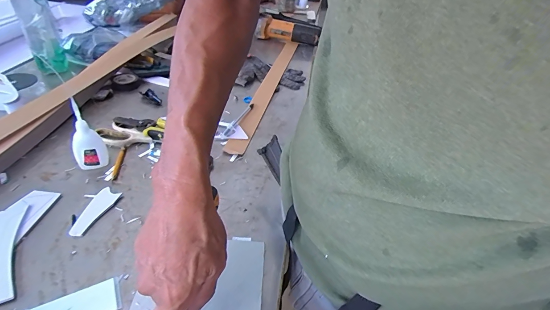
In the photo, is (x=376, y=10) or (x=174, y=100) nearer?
(x=376, y=10)

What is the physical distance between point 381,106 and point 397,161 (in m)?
0.039

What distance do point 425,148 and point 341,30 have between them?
97 millimetres

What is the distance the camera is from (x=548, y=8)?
0.370 feet

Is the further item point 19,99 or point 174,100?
point 19,99

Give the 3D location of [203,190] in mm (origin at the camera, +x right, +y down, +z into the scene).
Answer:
(-59, 29, 255)

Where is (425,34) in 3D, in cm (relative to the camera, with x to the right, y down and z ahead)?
(7.7, -6.1, 15.8)

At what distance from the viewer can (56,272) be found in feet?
1.156

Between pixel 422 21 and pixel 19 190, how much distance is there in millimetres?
540

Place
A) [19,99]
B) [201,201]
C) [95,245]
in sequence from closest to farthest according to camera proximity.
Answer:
[201,201] < [95,245] < [19,99]

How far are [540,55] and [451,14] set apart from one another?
4.0 centimetres

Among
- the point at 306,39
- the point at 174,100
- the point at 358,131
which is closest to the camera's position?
the point at 358,131

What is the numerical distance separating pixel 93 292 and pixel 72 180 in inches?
8.13

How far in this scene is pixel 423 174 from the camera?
19.8cm

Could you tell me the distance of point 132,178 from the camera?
1.576ft

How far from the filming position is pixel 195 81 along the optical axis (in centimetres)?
28.0

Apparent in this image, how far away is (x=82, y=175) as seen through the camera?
47.9 centimetres

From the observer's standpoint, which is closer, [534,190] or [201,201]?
[534,190]

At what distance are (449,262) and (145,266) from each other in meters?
0.235

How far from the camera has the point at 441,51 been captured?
15.4 cm

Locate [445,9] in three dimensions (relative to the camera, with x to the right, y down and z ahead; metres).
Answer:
(0.079, -0.068, 0.143)

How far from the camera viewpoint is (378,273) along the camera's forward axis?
239 millimetres

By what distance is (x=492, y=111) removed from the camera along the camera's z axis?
148 mm
